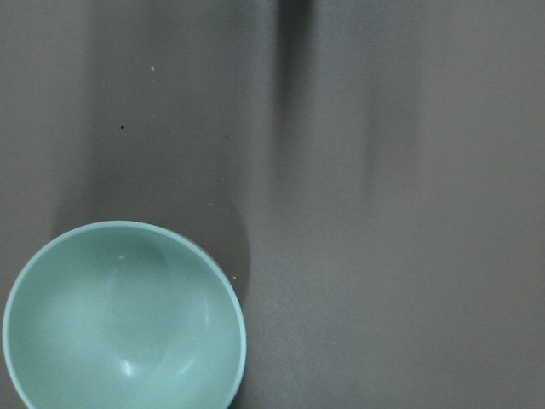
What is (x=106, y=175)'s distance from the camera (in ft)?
0.87

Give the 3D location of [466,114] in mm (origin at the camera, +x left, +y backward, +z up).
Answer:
(-128, -262, 59)

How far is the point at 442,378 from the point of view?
0.28 meters

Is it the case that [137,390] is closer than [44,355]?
No

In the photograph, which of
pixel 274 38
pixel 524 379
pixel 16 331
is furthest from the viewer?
pixel 524 379

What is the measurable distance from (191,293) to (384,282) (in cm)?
13.4

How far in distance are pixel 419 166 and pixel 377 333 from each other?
0.12m

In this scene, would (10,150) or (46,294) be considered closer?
(46,294)

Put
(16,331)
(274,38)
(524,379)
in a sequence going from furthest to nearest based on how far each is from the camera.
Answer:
(524,379)
(274,38)
(16,331)

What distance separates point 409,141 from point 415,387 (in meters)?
0.17

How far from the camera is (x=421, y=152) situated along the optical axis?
0.867 ft

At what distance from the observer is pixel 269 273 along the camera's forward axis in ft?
0.89

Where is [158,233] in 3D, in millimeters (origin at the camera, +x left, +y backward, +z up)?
(64, -218, -17)

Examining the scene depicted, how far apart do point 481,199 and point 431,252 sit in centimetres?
4.9

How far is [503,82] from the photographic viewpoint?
260 millimetres

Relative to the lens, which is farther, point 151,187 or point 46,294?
point 151,187

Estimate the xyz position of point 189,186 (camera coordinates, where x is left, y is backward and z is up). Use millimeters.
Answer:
(57, -267, 12)

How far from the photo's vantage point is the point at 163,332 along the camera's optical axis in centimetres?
27.4

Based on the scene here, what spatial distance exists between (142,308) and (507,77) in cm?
29.1

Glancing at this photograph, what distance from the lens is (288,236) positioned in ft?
0.89

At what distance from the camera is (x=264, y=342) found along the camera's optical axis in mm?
277

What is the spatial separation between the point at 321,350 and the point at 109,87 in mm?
231

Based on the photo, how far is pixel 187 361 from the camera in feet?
0.88
